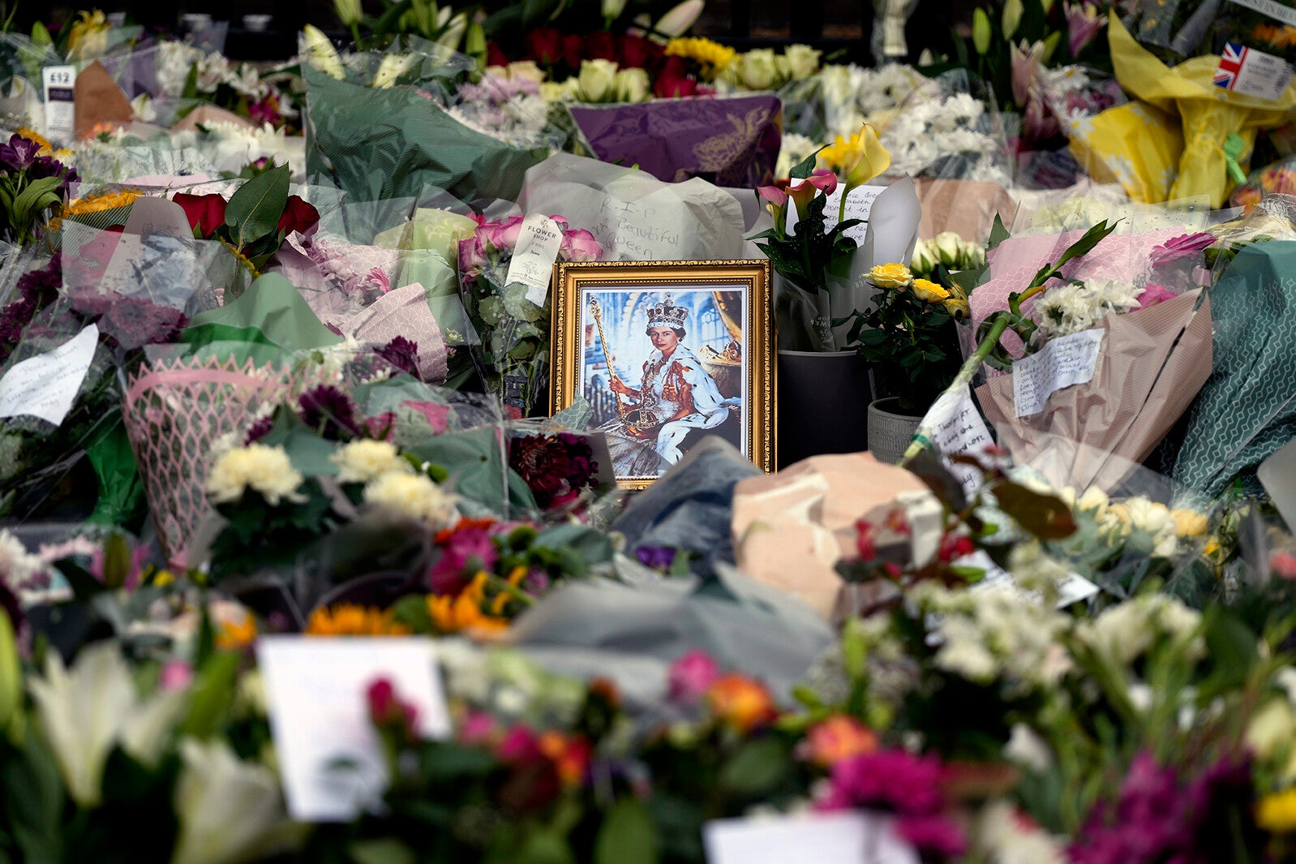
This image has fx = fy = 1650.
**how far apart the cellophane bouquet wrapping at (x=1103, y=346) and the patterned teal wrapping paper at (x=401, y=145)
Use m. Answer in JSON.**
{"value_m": 1.019}

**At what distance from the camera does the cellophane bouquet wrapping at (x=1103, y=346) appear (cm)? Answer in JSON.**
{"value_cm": 179.1}

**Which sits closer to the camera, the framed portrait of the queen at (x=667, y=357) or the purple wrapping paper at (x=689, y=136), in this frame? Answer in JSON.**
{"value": "framed portrait of the queen"}

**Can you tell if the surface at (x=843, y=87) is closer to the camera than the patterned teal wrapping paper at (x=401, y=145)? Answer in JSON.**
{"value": false}

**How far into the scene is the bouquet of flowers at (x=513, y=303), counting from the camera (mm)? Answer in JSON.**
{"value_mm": 2060}

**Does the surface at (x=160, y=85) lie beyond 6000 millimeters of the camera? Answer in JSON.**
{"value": false}

